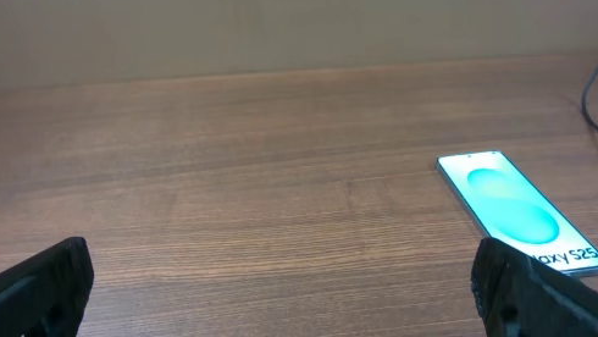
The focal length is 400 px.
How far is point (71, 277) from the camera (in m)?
0.09
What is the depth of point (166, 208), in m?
0.36
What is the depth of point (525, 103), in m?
0.50
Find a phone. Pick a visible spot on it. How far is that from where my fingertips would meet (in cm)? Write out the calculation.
Where the fingertips would meet: pixel (283, 258), depth ≈ 9.5 cm
Phone: pixel (515, 215), depth ≈ 32.2 cm
Ahead = object depth - fingertip depth = 32.2 - 9.5 = 22.7 cm
Right of the fingertips ≈ 18.8 cm
Down from the fingertips ≈ 4.6 cm
Total distance = sqrt(ahead^2 + right^2 + down^2) = sqrt(22.7^2 + 18.8^2 + 4.6^2) = 29.8 cm
